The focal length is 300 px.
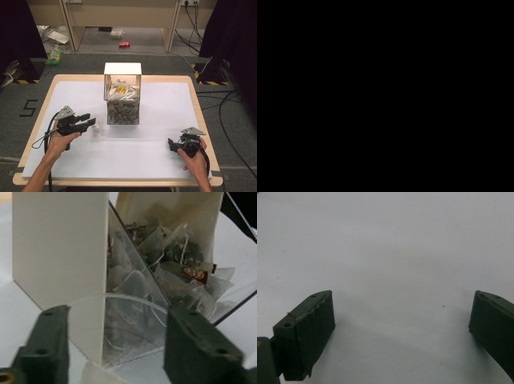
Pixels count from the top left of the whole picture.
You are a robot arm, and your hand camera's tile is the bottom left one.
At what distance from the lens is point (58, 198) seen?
0.187 m

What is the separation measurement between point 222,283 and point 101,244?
10.7cm

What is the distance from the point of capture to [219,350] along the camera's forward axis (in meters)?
0.078

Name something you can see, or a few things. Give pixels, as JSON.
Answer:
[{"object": "cup", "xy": [126, 383]}]

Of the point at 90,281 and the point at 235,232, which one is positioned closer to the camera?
the point at 90,281

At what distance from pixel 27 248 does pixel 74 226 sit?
0.068 meters

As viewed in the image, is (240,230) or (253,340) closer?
(240,230)

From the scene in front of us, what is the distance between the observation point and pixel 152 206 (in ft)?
0.861

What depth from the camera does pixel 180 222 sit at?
27.3 cm

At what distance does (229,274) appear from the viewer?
0.251 metres

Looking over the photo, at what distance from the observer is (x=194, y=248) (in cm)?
26.8

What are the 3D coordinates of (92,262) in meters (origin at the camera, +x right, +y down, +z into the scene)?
(-0.023, -0.016, 0.184)

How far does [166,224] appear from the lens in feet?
0.886

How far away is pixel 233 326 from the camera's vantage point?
306mm

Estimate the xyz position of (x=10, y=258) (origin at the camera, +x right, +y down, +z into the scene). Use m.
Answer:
(-0.123, -0.031, 0.299)

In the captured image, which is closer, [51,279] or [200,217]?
[51,279]

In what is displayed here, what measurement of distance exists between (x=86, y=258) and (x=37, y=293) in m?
0.082

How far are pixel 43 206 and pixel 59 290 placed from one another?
6.2 centimetres
